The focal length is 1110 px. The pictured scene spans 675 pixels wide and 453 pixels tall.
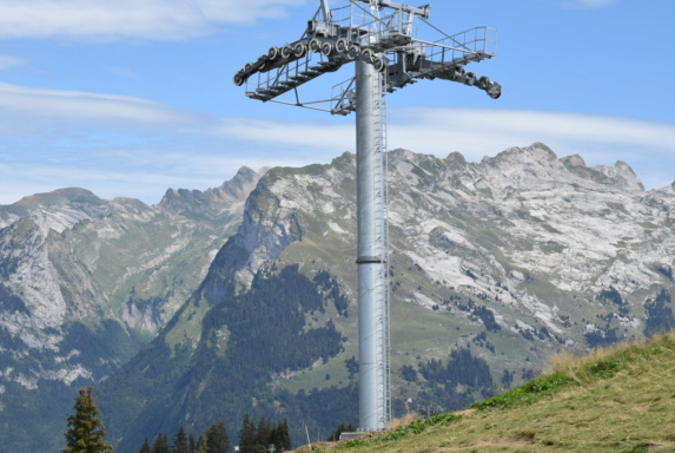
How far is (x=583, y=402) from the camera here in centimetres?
3570

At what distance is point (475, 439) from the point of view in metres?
34.4

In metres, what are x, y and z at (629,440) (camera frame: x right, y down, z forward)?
(7.51, 5.49, 28.70)

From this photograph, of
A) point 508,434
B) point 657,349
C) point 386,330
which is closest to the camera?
point 508,434

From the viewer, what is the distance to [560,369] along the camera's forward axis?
43.0 meters

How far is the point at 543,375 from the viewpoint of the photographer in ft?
141

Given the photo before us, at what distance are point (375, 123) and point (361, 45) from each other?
4.29 meters

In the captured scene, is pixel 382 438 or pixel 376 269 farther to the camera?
pixel 376 269

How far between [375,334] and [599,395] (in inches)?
795

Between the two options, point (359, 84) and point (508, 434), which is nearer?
point (508, 434)

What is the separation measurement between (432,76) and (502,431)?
1163 inches

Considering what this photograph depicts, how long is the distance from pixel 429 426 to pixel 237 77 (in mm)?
28839

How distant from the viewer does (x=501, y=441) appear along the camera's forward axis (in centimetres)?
3303

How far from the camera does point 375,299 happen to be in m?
55.3

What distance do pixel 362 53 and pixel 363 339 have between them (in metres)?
14.3

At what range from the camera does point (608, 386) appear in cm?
3731

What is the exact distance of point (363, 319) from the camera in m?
55.5

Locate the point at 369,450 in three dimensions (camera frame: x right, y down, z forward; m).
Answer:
(1.12, 7.84, 39.32)

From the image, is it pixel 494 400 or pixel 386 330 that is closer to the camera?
pixel 494 400

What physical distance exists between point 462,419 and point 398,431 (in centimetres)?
310

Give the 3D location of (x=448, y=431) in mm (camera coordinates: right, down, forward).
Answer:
(3756, 6922, 37867)

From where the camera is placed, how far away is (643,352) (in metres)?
41.3

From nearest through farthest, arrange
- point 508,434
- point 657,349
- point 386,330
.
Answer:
point 508,434
point 657,349
point 386,330
